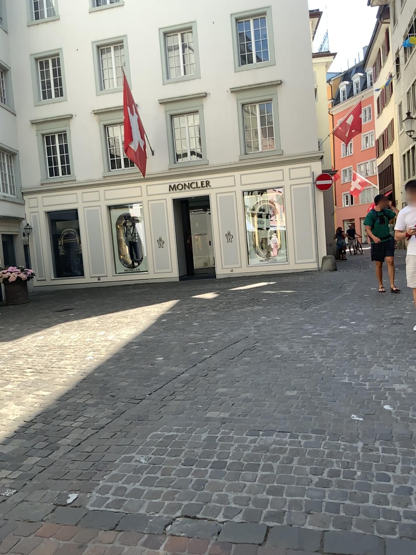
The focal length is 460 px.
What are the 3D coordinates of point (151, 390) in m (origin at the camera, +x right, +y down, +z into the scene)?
(-0.53, 1.05, 4.26)

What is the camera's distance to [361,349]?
4.80 meters

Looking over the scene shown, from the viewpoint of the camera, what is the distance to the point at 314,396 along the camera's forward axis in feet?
12.0

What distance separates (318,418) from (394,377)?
41.1 inches

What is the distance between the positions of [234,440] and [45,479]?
3.86ft

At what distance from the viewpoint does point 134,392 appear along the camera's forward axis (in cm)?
423

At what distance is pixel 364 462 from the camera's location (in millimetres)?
2605

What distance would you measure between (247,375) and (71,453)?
1.88 m

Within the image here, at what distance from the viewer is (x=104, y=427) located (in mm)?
3465

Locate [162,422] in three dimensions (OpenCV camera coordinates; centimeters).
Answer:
(-34, 109, 344)

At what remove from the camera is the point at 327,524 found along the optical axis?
2.09 metres

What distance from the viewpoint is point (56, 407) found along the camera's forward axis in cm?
398

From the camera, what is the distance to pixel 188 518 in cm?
224

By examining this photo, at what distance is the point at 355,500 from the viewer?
7.38ft

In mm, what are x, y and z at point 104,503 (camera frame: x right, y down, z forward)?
(-554, 1199, 2447)
